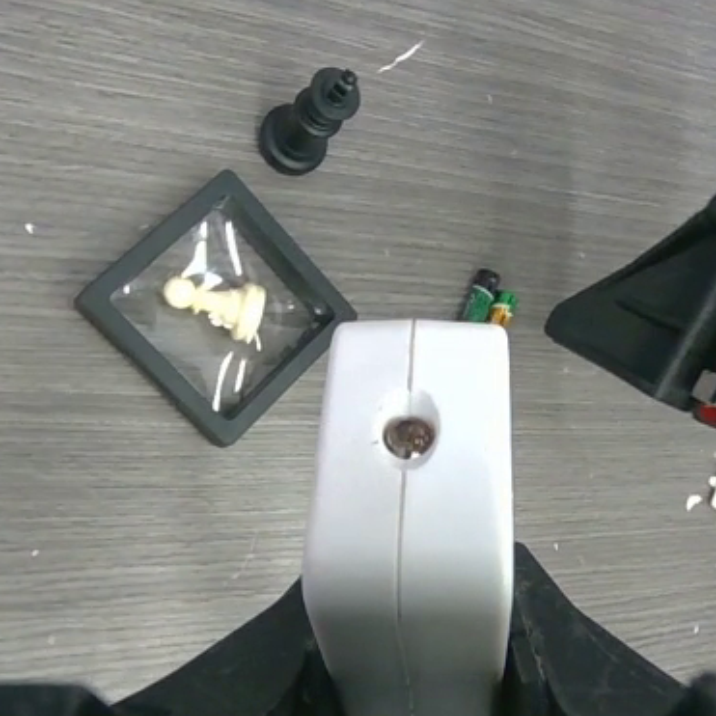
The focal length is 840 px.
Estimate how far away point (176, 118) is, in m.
0.30
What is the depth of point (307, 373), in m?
0.32
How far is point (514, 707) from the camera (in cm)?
9.5
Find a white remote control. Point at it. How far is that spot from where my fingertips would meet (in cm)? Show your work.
Where the fingertips would meet: pixel (420, 556), depth ≈ 14.9 cm
White remote control: pixel (415, 479), depth ≈ 8.3 cm
Forward = object depth − fingertip depth = 8.3 − 14.9 = -6.6 cm
Right of the fingertips ≈ 0.1 cm
Down from the fingertips ≈ -1.6 cm
Total distance = √(forward² + right² + down²) = √((-6.6)² + 0.1² + (-1.6)²) = 6.8 cm
